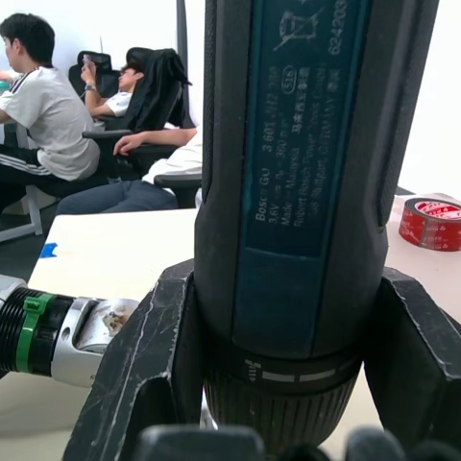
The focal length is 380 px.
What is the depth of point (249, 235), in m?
0.06
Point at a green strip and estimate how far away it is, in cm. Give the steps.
Location: (34, 306)
Opposite edges: (16, 366), (40, 296)
Size in the image = √((40 - 16)² + (366 - 296)²) = 74 px
True size ≈ 4.7 cm
Distance = focal length · true size / size in the image = 380 · 4.7 / 74 = 24.1 cm
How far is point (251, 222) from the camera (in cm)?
6.0
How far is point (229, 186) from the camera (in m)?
0.06
